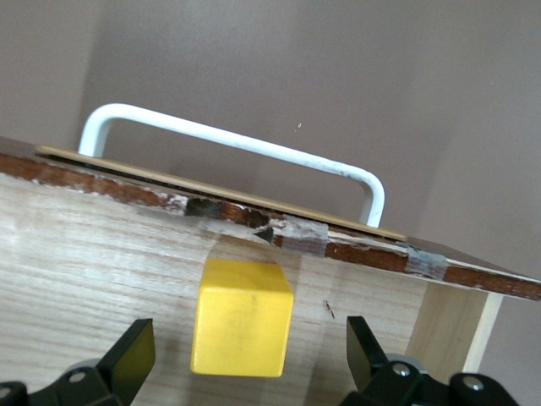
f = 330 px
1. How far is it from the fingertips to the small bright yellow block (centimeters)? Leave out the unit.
1.2
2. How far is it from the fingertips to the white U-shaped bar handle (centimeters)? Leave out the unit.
12.5
